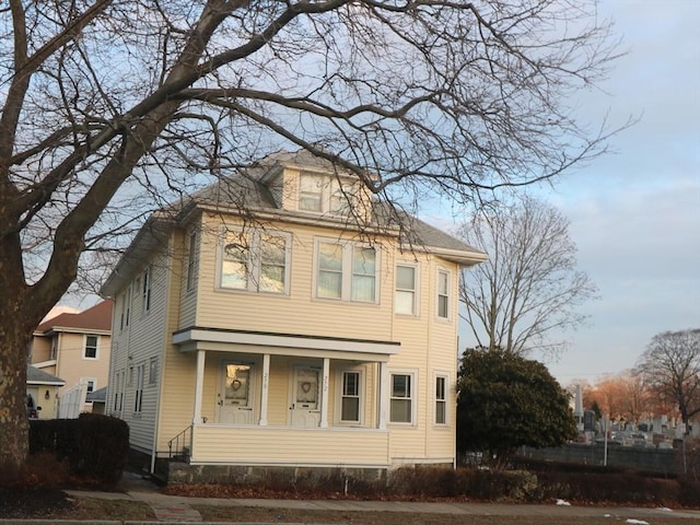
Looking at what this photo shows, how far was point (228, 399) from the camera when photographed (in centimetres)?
2105

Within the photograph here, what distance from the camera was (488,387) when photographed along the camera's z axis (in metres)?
23.2

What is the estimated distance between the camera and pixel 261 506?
14.9 meters

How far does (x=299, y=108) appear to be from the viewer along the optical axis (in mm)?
12914

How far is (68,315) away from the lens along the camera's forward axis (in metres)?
52.2

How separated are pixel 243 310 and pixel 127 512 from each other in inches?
303

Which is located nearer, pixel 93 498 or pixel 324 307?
pixel 93 498

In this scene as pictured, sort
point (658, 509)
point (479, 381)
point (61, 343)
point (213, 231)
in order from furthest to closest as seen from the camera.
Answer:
point (61, 343)
point (479, 381)
point (658, 509)
point (213, 231)

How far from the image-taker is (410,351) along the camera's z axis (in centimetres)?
2286

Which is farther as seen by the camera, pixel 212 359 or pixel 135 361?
pixel 135 361

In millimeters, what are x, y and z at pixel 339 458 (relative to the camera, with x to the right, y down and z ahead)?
(-264, 4981, 19953)

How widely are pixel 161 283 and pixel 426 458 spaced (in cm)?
905

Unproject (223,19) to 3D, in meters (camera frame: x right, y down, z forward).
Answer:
(-1.99, -3.83, 12.38)

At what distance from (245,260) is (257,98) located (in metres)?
7.01

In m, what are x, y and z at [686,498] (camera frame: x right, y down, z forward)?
(8.89, 6.23, 20.80)

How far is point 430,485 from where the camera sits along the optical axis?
61.6ft

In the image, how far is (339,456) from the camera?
20.0 meters

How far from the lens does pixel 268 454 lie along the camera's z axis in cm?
1916

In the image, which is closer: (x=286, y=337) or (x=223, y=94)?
(x=223, y=94)

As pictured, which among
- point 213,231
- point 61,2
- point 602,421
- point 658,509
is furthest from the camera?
point 602,421

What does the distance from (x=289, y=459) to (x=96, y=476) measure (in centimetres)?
493

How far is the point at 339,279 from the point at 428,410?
491cm

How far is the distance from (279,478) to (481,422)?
24.0 ft
